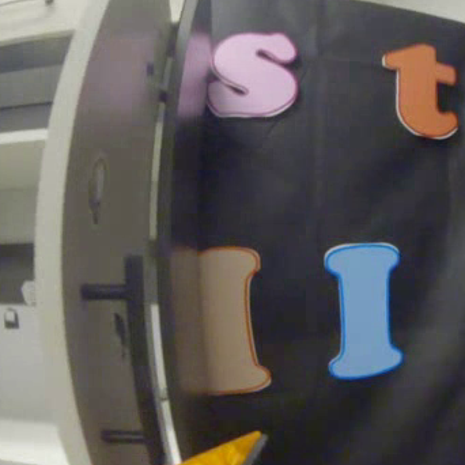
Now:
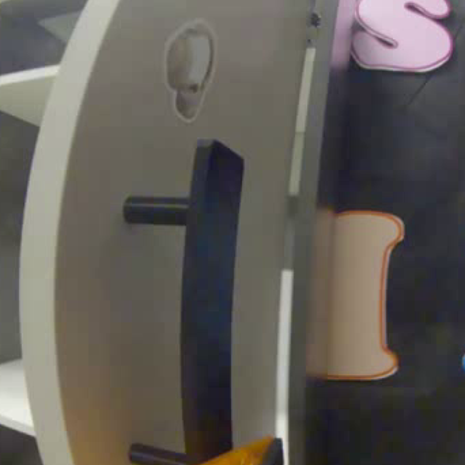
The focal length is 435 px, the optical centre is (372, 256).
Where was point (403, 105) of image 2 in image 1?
[253, 148]
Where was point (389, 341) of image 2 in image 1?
[260, 358]
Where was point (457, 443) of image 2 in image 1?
[337, 442]
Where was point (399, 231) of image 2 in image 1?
[256, 262]
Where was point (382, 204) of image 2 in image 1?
[239, 240]
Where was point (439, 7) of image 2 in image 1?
[287, 52]
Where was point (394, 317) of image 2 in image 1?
[261, 336]
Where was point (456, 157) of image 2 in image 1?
[301, 190]
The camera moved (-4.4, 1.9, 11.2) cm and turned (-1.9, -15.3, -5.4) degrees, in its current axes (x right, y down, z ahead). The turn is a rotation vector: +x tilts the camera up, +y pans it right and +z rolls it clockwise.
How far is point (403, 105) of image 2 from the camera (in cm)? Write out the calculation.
Match in image 1: (253, 148)
Lens distortion: too large to triangulate
Depth by eye ≈ 69.6 cm
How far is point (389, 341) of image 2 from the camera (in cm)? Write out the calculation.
Match in image 1: (260, 358)
Lens distortion: too large to triangulate
Depth by eye ≈ 71.7 cm
